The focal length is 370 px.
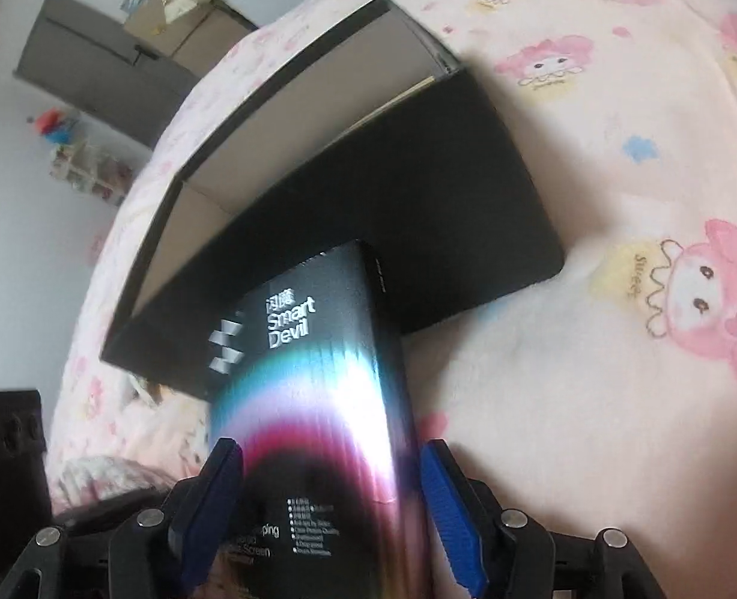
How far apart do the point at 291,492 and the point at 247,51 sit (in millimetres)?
1099

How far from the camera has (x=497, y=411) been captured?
0.439 ft

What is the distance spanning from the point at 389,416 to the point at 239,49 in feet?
3.806

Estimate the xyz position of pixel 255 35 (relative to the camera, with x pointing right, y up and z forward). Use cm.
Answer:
(-29.4, 78.0, 84.3)

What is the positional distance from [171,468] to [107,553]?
0.266 m

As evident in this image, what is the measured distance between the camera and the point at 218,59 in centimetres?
155.9

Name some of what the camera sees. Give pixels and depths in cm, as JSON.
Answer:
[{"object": "shoebox", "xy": [393, 225], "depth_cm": 12.3}]

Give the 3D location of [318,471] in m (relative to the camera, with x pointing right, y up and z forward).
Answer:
(-0.015, -0.054, 0.108)

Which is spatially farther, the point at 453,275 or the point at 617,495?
the point at 453,275

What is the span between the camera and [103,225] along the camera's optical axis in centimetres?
194.0

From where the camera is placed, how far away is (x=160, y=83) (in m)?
1.911

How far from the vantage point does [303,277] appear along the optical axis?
0.130m

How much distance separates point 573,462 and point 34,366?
2.329m

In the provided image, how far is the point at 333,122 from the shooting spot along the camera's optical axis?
293 millimetres

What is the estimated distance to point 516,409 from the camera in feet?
0.426

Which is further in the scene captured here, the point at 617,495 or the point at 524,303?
the point at 524,303

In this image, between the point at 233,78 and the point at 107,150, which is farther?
the point at 107,150

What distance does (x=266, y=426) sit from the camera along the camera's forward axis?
4.80 inches
